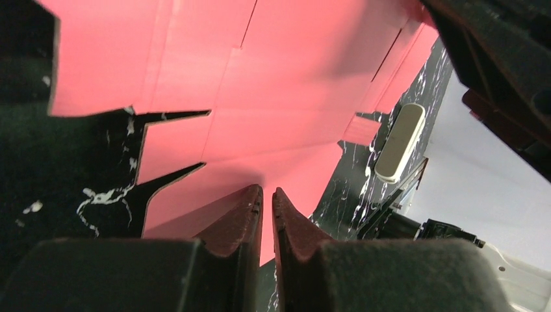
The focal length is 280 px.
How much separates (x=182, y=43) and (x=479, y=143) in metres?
0.720

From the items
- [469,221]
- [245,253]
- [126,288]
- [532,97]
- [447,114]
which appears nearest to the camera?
[126,288]

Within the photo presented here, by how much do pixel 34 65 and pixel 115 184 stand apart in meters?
0.046

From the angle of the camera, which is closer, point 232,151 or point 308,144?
point 232,151

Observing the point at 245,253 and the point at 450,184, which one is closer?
the point at 245,253

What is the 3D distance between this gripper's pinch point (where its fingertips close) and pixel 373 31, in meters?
0.105

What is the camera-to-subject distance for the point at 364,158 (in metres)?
0.327

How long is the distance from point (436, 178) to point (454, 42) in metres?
0.662

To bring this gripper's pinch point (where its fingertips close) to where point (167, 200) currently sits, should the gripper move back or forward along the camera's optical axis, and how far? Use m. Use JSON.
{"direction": "back", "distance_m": 0.030}

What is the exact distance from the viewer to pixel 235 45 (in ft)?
0.333

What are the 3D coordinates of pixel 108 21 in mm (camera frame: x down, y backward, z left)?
(-34, -69, 40)

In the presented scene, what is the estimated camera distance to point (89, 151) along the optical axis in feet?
0.308

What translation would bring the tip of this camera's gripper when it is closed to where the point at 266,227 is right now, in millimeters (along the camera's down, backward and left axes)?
(27, -33, 0)

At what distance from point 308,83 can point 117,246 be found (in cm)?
12.5

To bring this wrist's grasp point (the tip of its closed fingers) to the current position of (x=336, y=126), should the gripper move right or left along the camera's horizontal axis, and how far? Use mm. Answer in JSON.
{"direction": "right", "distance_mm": 46}

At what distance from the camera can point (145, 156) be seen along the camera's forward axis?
0.100 meters

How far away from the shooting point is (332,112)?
17.4 cm

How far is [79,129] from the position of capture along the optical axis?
0.089 m

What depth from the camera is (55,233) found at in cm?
9.4

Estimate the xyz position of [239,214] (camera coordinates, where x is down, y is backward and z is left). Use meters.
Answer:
(0.020, -0.101, 0.011)

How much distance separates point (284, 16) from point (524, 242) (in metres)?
0.794

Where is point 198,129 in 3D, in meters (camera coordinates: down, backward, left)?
(-0.011, -0.110, 0.028)

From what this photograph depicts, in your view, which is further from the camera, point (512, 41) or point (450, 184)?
point (450, 184)

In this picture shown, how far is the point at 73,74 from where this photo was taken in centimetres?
6.9

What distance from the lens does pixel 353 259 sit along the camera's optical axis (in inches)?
1.27

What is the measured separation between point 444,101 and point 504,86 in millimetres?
574

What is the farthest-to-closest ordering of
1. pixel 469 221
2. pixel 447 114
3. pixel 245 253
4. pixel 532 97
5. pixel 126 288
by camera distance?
pixel 469 221
pixel 447 114
pixel 532 97
pixel 245 253
pixel 126 288
